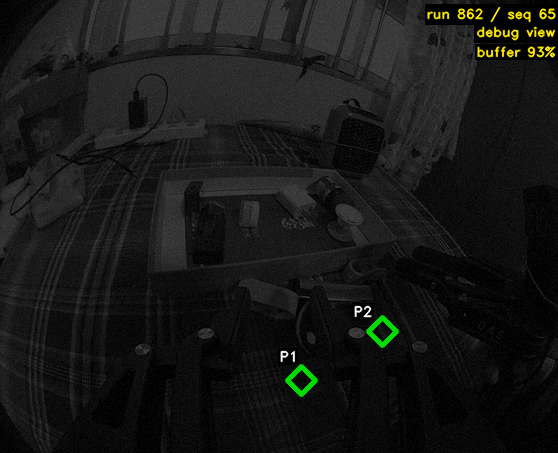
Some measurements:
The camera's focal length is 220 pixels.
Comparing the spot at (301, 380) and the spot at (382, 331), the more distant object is the spot at (382, 331).
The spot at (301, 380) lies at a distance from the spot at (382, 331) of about 9.0 cm.
